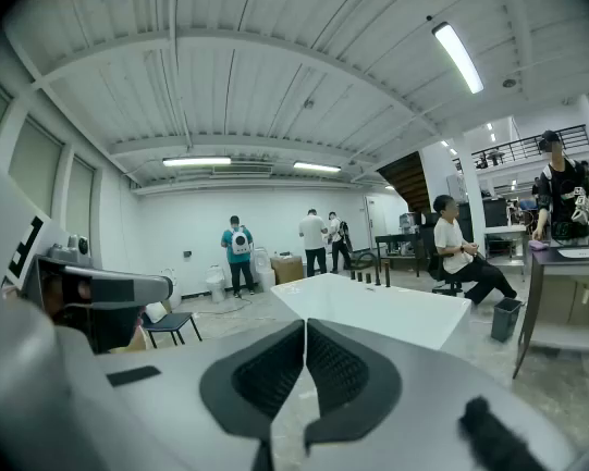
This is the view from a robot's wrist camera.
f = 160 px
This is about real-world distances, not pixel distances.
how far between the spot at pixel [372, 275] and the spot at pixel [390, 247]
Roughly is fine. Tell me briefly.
Somewhere around 0.9 meters.
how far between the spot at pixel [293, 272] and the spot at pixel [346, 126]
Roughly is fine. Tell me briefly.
Somewhere around 3.2 meters.
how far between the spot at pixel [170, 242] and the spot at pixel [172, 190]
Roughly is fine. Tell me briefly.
Somewhere around 1.2 meters.
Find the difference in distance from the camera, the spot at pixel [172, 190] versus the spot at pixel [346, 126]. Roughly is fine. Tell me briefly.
It's 0.8 meters farther away.
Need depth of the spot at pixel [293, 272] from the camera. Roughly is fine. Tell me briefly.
Looks like 3.7 meters.
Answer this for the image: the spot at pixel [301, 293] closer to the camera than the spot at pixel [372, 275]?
yes
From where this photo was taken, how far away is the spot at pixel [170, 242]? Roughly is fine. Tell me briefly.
3.4 meters.
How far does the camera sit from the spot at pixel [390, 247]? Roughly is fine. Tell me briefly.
Around 3.8 meters.
